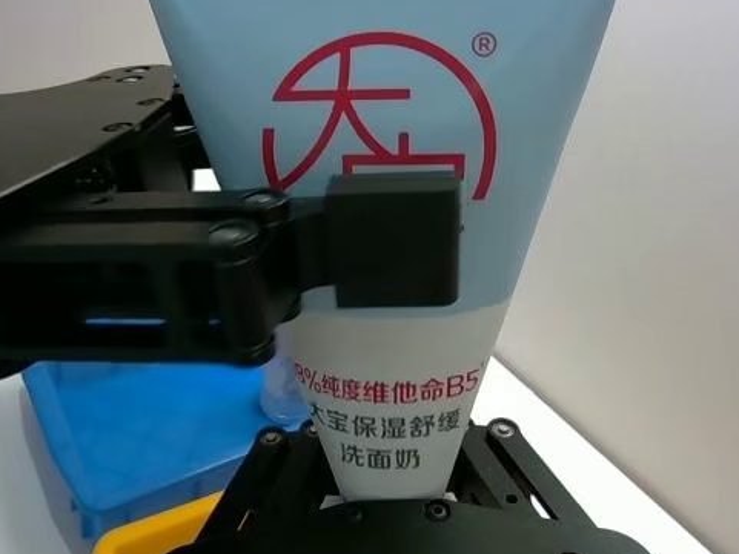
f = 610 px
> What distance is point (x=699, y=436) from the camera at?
19.6 in
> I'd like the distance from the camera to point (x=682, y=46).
17.3 in
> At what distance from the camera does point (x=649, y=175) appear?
19.0 in
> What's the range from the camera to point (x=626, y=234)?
20.1 in
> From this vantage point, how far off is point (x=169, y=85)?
4.8 in
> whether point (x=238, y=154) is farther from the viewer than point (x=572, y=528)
No
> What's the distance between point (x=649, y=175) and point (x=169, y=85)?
17.7 in
